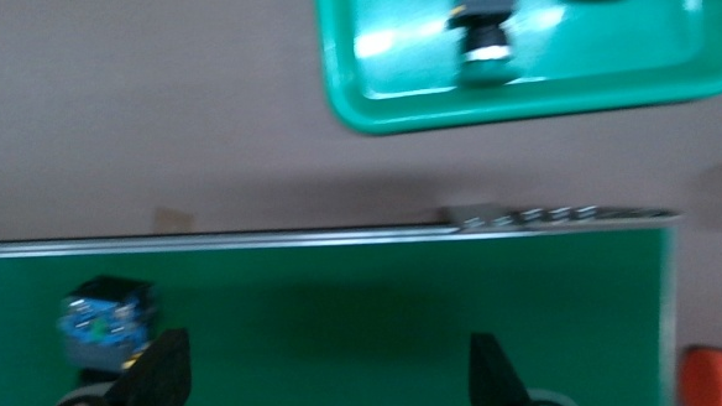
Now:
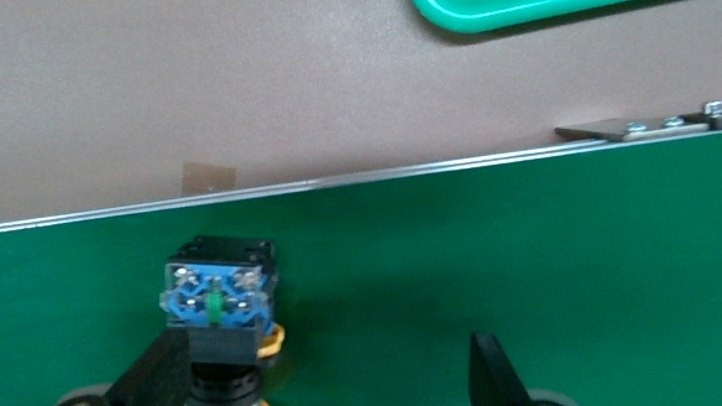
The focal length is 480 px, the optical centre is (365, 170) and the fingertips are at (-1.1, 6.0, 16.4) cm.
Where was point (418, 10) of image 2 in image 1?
[337, 111]
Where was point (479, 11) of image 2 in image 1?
[382, 118]
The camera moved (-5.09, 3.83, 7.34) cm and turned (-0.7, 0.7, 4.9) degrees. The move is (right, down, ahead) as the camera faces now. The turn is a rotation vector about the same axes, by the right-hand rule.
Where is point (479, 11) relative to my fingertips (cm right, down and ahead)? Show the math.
Match in image 1: (382, 118)
Lens distortion: small
Without the rotation = (382, 118) rotated by (0.7, -0.7, -4.9) degrees = (371, 111)
Shift in x = 371 - 479 = -108 px
Pixels from centre = 371 - 365 = 6 px
Depth = (focal length × move right - pixels from centre × move ahead) / shift = (480 × (-5.09) - 6 × 7.34) / (-108) = (-2443.2 - 44.04) / (-108) = -2487.24 / (-108) = 23.0 cm
Right of the camera = (x - centre x) × depth / focal length = (479 - 365) × 23.0 / 480 = 5.5 cm
Down from the camera = (y - centre y) × depth / focal length = (11 - 170) × 23.0 / 480 = -7.6 cm
Offset = (right, down, depth) - fingertips = (5.5, -7.6, 23.0) - (-1.1, 6.0, 16.4) = (6.6, -13.6, 6.6) cm
Is that point where the fingertips would close? no
